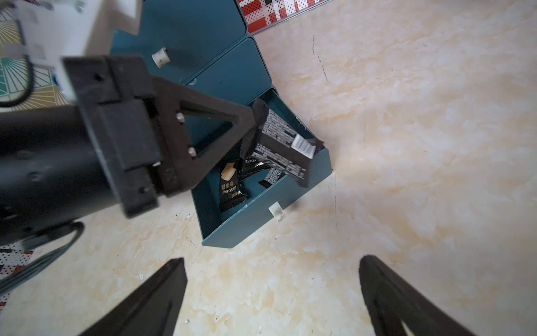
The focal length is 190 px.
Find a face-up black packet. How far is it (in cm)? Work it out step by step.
Pixel: (233, 195)
Edges: (223, 166), (234, 206)
Size in the image = √((234 − 223)² + (206 − 166)²) = 41 px
Actual size ≈ 6.7 cm
Depth = focal length × actual size ÷ size in the image = 190 × 6.7 ÷ 41 = 31.0 cm
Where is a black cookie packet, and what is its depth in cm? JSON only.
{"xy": [252, 166], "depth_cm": 30.5}
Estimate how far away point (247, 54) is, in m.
0.24
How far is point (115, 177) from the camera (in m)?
0.08
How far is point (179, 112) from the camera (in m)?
0.12
